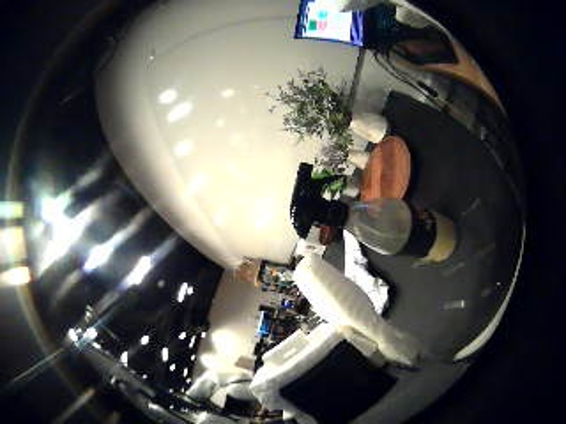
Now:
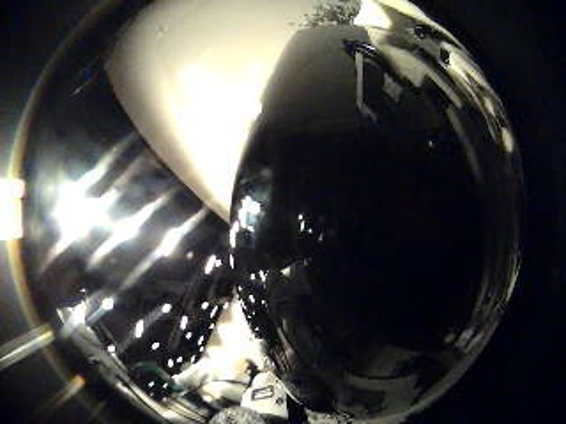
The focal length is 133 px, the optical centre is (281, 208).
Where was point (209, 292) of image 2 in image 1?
[184, 321]
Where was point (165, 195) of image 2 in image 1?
[135, 223]
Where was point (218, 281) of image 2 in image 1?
[192, 310]
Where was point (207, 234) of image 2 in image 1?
[179, 262]
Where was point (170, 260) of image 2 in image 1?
[142, 290]
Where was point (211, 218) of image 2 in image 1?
[183, 246]
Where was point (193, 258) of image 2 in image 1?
[164, 287]
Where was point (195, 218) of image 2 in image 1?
[166, 246]
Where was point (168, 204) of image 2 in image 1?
[139, 232]
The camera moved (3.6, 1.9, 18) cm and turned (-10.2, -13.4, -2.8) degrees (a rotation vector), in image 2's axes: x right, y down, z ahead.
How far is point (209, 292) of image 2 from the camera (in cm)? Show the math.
In image 1: (184, 321)
Lens distortion: too large to triangulate
Depth ≈ 387.5 cm
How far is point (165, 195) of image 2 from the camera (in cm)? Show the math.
In image 1: (135, 223)
Lens distortion: too large to triangulate
Depth ≈ 273.9 cm
